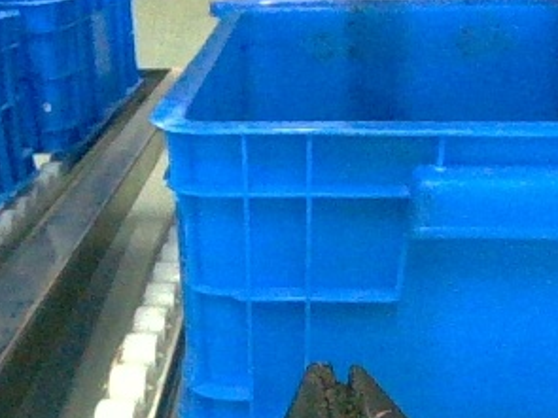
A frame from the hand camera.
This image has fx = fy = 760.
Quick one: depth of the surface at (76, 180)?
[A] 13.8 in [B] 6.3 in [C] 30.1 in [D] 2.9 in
C
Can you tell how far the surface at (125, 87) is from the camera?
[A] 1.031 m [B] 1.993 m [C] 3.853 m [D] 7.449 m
A
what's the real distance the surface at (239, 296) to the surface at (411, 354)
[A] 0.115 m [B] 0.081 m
B
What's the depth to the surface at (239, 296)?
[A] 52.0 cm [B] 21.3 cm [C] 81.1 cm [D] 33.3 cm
D
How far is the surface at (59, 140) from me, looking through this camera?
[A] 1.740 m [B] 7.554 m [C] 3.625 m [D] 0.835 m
D
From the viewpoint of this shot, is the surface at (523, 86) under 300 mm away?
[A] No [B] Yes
A
